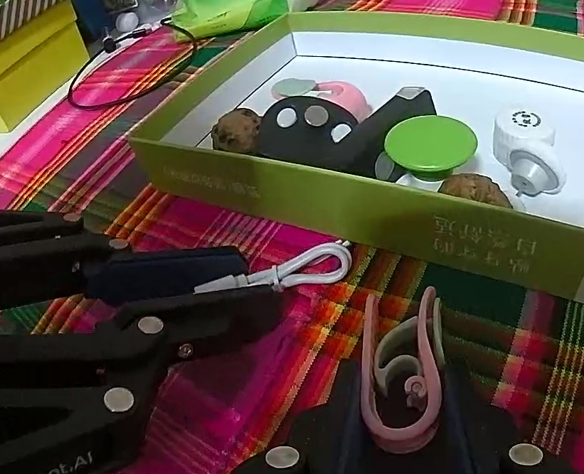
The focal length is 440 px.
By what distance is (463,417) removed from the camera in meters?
0.083

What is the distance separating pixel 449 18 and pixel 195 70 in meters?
0.206

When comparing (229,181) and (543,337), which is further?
(229,181)

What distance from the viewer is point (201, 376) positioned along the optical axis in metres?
0.146

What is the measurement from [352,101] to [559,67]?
11.8 centimetres

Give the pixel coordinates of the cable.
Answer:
(301, 270)

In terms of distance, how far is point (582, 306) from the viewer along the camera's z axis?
0.121 metres

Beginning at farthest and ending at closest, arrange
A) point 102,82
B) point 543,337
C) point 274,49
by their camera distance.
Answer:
point 102,82, point 274,49, point 543,337

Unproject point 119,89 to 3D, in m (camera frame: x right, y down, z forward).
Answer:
(-0.163, -0.132, 0.364)

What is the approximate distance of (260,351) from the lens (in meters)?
0.147

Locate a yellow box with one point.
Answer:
[10, 78]

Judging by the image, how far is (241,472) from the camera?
7.4 centimetres

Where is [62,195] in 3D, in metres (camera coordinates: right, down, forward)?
(-0.158, -0.029, 0.267)

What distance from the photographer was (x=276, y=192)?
16.8cm

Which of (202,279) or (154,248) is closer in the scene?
(202,279)

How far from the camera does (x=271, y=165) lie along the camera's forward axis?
0.156m

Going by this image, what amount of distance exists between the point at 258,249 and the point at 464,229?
0.278ft

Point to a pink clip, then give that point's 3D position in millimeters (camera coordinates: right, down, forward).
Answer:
(401, 440), at (25, 50, 97)

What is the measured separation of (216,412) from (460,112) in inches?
7.02

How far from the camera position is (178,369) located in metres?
0.151
